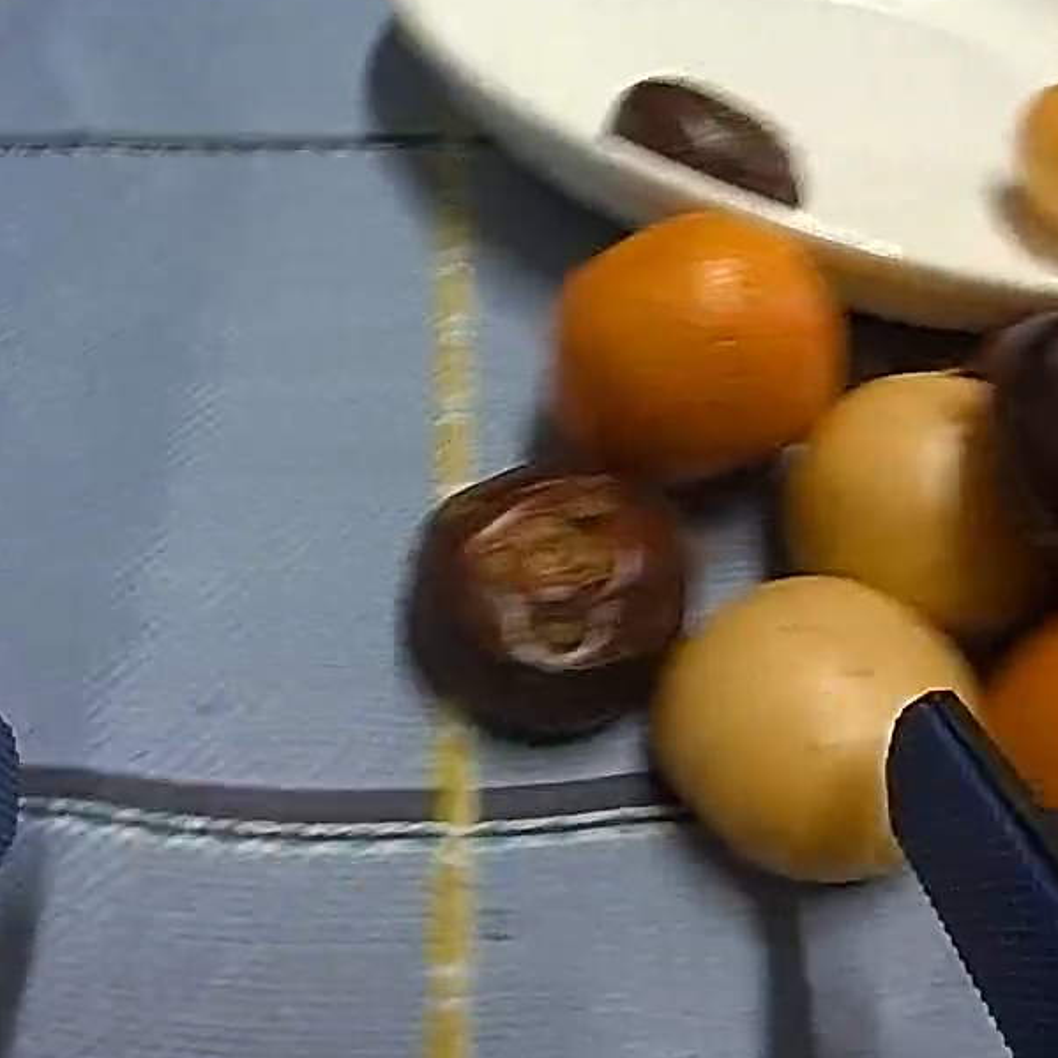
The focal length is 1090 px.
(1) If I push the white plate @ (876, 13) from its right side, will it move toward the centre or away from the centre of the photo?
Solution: Toward the centre.
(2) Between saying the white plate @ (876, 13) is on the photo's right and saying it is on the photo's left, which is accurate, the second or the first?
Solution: The first.
